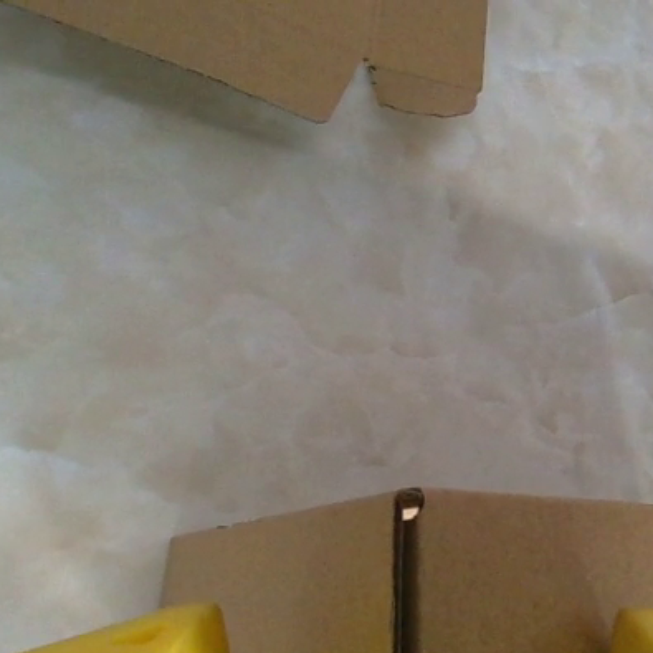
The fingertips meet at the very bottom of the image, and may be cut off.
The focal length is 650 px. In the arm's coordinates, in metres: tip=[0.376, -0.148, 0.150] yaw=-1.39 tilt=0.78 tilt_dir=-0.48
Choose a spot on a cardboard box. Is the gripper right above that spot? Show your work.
Cardboard box: at (417, 635)
Where the gripper would land: (417, 639)
Offset right in the picture ≈ -0.007 m
Offset up in the picture ≈ 0.003 m
Picture right, in the arm's axes = (cos(yaw), sin(yaw)) = (cos(-1.39), sin(-1.39)) = (0.180, -0.984)
Picture up, in the arm's axes = (-sin(yaw), cos(yaw)) = (0.984, 0.180)
Move = offset right × picture right + offset up × picture up = -0.007 × (0.180, -0.984) + 0.003 × (0.984, 0.180) = (0.002, 0.007) m
Target = tip + move = (0.376, -0.148) + (0.002, 0.007) = (0.378, -0.141) m
Distance to move = √(0.002² + 0.007²) = 0.007 m
Lined up (within 0.02 m)? 0.007 < 0.02, so yes
